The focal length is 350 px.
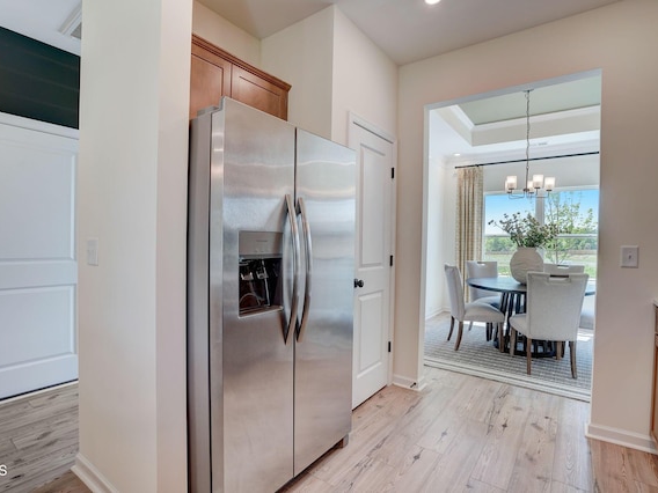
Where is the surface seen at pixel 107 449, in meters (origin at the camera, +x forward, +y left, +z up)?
(1.70, 1.06, -0.97)

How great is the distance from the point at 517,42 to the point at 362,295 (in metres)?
2.20

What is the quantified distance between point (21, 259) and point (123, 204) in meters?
1.96

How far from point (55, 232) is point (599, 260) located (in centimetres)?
410

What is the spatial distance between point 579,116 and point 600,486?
4.44 m

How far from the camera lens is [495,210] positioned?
233 inches

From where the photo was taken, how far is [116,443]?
163 cm

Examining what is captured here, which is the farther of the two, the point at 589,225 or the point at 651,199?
the point at 589,225

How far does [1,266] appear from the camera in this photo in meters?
2.71

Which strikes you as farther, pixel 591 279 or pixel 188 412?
pixel 591 279

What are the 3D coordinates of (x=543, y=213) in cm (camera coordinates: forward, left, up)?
(551, -345, 53)

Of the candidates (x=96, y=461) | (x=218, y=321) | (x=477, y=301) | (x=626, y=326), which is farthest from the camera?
(x=477, y=301)

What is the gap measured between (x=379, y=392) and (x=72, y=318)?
2.68m

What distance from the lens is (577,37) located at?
2.31 m

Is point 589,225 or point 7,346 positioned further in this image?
point 589,225

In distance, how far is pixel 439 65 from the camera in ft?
9.46

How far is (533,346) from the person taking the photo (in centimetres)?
406

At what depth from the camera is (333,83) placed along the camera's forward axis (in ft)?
7.73

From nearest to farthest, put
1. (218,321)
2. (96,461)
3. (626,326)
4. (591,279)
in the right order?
(218,321)
(96,461)
(626,326)
(591,279)

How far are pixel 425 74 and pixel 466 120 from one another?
2.22 meters

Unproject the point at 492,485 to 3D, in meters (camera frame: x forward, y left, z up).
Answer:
(1.78, -0.85, -1.24)

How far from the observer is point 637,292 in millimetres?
2112

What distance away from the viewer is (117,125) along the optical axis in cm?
161
